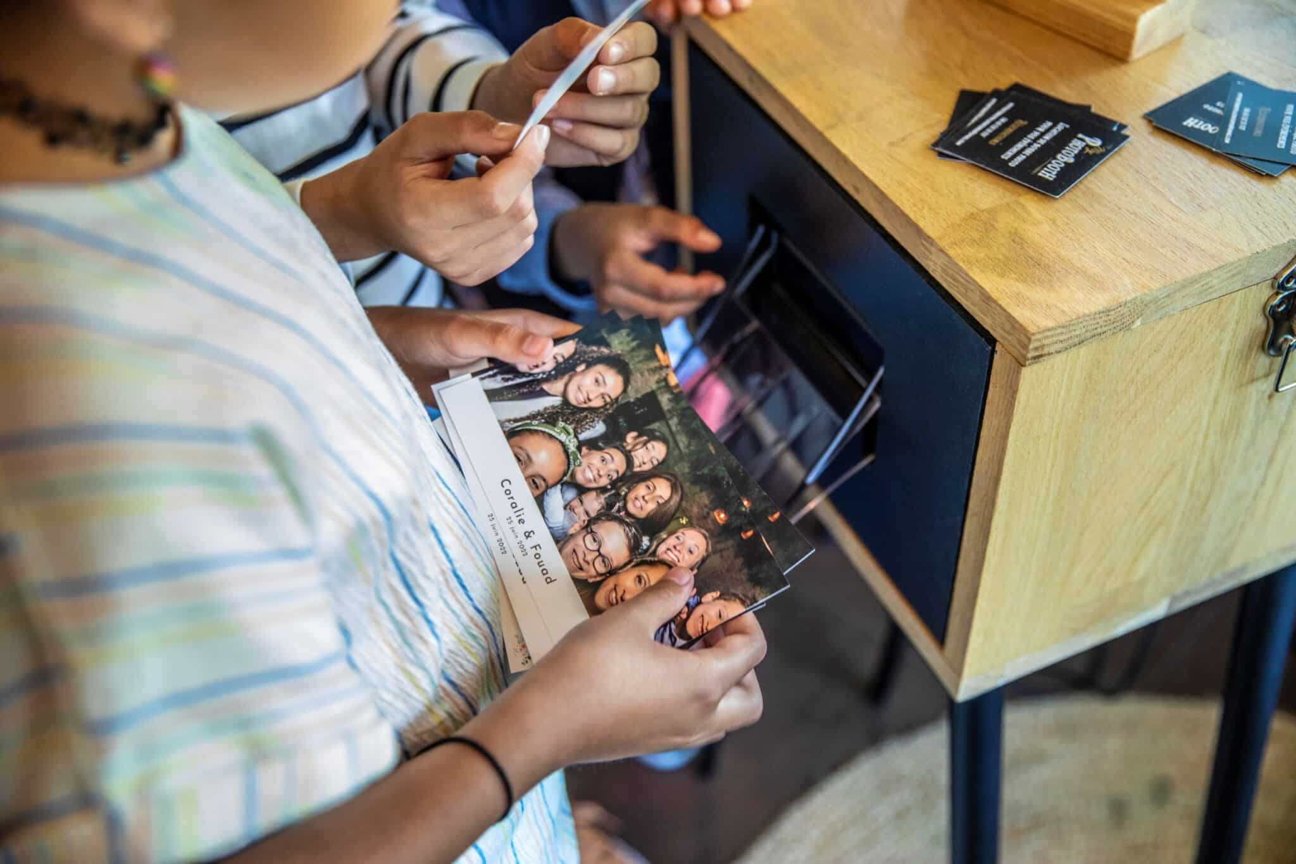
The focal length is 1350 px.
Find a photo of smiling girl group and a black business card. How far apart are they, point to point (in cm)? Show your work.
Photo of smiling girl group: pixel (630, 477), depth ≈ 70.3 cm
Black business card: pixel (1033, 141), depth ≈ 70.6 cm
Gap across the image ≈ 27.4 cm
Depth gap = 70.6 − 70.3 = 0.3 cm
Total distance = √(gap across the image² + depth gap²) = √(27.4² + 0.3²) = 27.4 cm
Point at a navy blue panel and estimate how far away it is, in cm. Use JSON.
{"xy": [892, 311], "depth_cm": 72.4}
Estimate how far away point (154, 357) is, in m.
0.46
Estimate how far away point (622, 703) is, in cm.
60.5
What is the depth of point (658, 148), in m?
1.05
